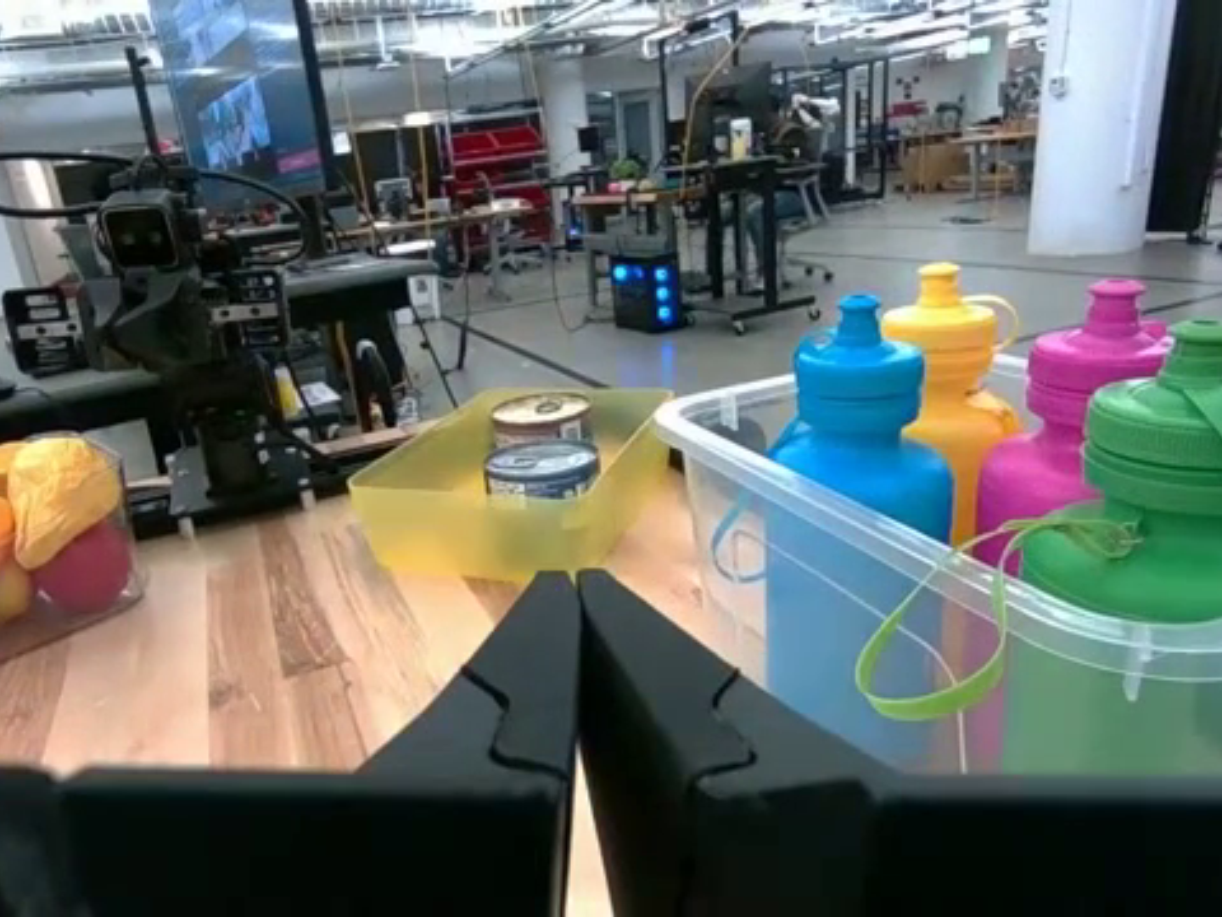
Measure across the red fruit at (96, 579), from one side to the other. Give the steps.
Physical size ≈ 5.2 cm
Edge pixels: (69, 546), (114, 601)
Size in pixels = sqrt((114 - 69)^2 + (601 - 546)^2) = 71 px
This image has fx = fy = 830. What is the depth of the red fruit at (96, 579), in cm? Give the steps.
Distance = focal length * physical size / size in pixels = 830 * 5.2 / 71 = 60.8 cm
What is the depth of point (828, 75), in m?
5.770
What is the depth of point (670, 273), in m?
5.260
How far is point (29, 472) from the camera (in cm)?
56.1
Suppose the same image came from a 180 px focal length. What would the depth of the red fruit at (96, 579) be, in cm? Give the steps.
Distance = focal length * physical size / size in pixels = 180 * 5.2 / 71 = 13.2 cm
